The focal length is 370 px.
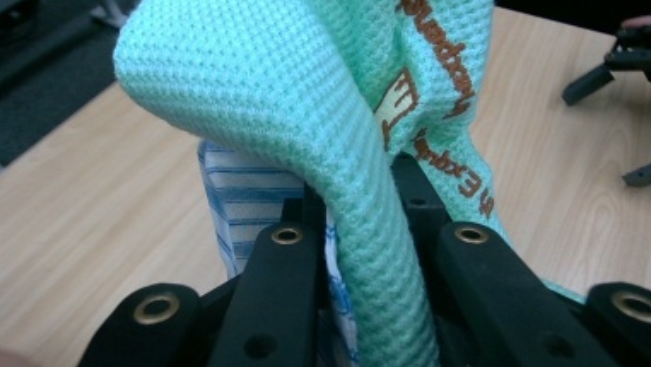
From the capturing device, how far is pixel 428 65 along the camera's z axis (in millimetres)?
93

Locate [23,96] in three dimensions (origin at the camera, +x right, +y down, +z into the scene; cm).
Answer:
(-119.8, -34.5, 147.8)

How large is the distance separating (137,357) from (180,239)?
0.271 metres

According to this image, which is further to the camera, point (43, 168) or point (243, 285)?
point (43, 168)

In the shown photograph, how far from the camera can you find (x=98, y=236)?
31.4cm

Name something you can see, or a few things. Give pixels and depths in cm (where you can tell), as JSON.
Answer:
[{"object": "green cloth", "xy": [371, 217], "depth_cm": 7.2}, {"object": "blue-striped white cloth", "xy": [246, 197]}]

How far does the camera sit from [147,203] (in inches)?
12.94

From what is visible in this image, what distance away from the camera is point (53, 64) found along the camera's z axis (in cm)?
158.0

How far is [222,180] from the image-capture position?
4.03 inches

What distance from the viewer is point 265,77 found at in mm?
71

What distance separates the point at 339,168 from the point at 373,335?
0.110ft

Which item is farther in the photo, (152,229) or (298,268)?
(152,229)

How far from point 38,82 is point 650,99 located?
1918 millimetres

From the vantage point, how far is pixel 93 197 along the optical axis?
337 mm

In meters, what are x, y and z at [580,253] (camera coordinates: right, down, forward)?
(0.191, 0.052, 0.272)

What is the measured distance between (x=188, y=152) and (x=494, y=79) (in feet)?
1.039

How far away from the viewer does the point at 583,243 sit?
277mm

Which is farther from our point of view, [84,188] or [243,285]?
[84,188]
